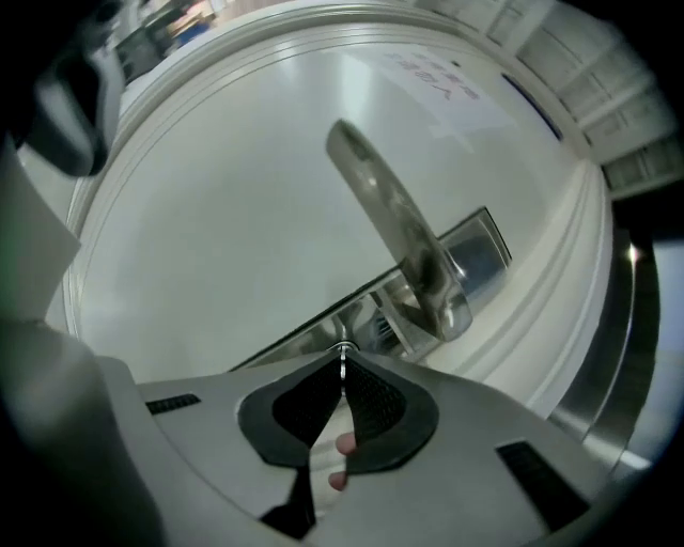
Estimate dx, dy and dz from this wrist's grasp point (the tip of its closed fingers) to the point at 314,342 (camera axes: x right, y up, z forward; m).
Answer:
(-0.015, -0.002, 0.014)

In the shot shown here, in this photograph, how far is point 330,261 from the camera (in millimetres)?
132

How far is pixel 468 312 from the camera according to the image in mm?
67

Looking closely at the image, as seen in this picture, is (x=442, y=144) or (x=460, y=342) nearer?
(x=460, y=342)

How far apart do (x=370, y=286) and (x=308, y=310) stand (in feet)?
0.177

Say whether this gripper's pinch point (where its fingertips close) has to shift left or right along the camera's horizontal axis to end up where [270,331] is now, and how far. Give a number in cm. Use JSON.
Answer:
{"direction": "left", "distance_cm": 5.5}

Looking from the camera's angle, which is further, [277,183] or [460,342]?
[277,183]

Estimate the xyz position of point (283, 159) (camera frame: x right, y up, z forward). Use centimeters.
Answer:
(-5.9, 11.4, 13.7)

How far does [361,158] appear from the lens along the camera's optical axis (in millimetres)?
65

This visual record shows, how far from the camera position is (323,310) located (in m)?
0.129

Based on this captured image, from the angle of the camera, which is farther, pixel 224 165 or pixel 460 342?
pixel 224 165

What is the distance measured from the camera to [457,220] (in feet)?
0.433

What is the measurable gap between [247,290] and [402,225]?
133 millimetres

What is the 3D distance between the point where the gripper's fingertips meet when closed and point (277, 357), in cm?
5.4

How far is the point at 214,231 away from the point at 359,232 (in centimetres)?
14.3

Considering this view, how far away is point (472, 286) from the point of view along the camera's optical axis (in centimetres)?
12.2

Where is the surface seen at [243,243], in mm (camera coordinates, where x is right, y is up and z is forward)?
(-92, 27, 133)

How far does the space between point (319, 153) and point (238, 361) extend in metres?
0.216

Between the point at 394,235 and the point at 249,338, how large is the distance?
144mm

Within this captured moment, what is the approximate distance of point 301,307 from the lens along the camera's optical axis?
13.0 cm

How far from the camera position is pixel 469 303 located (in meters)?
0.122

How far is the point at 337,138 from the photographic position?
6.7 cm

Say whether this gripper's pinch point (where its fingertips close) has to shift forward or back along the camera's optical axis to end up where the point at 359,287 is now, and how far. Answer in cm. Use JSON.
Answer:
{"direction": "forward", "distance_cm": 2.3}

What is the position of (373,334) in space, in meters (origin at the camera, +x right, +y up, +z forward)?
(0.023, -0.047, 0.118)

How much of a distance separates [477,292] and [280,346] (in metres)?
0.179
